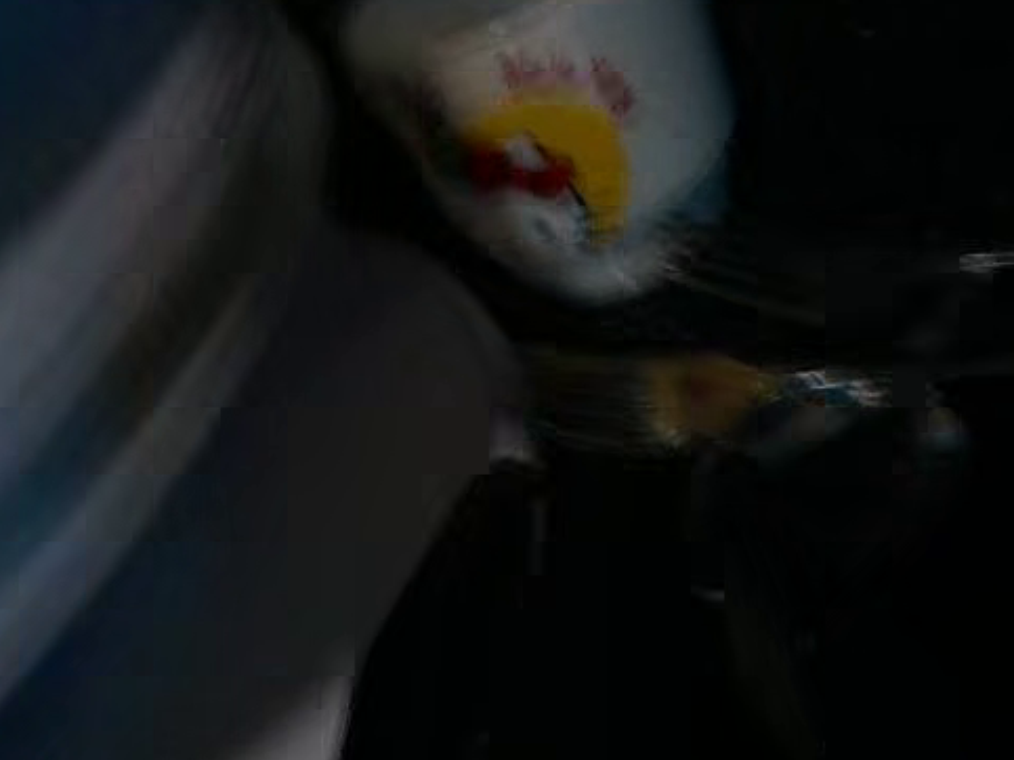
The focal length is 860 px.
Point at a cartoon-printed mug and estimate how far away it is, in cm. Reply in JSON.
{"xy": [536, 43], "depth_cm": 17.7}
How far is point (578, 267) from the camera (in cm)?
21.1
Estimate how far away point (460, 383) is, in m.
0.177
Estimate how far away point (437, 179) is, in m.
0.210
